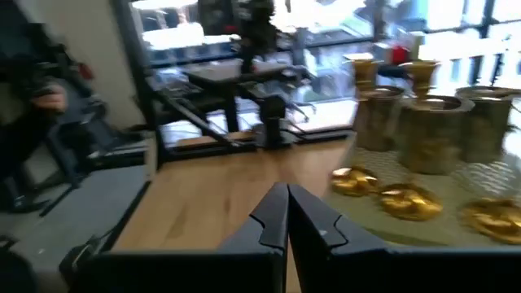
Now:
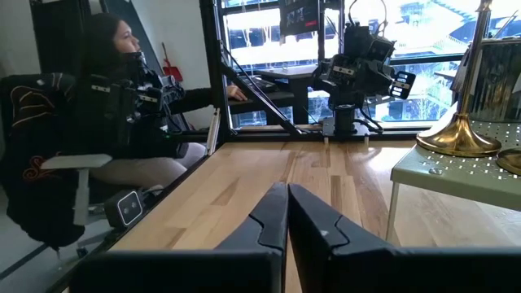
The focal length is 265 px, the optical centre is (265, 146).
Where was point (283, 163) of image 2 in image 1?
[224, 181]
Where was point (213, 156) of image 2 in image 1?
[156, 181]
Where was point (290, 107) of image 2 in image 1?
[221, 110]
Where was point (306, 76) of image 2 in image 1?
[232, 81]
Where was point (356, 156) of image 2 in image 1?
[288, 165]
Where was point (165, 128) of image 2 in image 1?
[95, 155]
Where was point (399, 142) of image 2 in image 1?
[320, 144]
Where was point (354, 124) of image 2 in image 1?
[281, 132]
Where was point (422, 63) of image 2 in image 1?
[332, 45]
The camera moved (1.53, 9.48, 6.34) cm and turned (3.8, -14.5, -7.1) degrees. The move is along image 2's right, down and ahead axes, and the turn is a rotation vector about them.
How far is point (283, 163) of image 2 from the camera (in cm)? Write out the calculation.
In image 1: (224, 181)
Lens distortion: small
Corrected for the turn = (224, 181) rotated by (-3.8, 14.5, 7.1) degrees = (286, 198)
Disparity in y = 198 - 163 = 35 px
Pixels from centre = 198 - 146 = 52 px
Depth = (focal length * move down - pixels from centre * move ahead) / disparity = (265 * 9.48 - 52 * 6.34) / 35 = (2512.2 - 329.68) / 35 = 2182.52 / 35 = 62.4 cm
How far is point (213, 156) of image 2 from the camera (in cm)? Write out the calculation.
In image 1: (156, 181)
Lens distortion: small
Corrected for the turn = (156, 181) rotated by (-3.8, 14.5, 7.1) degrees = (223, 187)
Disparity in y = 187 - 156 = 31 px
Pixels from centre = 187 - 146 = 41 px
Depth = (focal length * move down - pixels from centre * move ahead) / disparity = (265 * 9.48 - 41 * 6.34) / 31 = (2512.2 - 259.94) / 31 = 2252.26 / 31 = 72.7 cm
